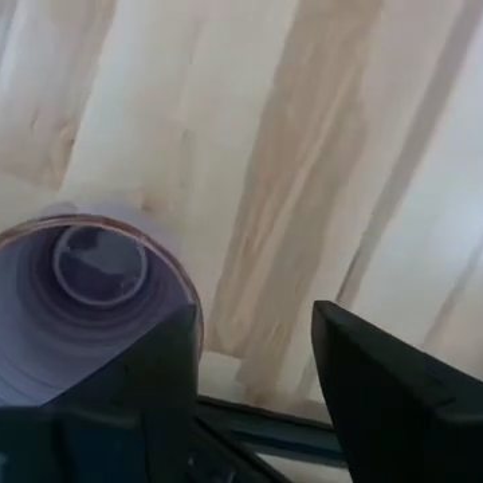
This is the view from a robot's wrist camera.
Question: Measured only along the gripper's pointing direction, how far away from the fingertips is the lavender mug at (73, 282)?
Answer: 11.5 cm

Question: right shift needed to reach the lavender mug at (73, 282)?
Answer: No

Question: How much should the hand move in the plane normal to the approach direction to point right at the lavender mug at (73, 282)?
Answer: Left 8.6 cm, down 4.3 cm

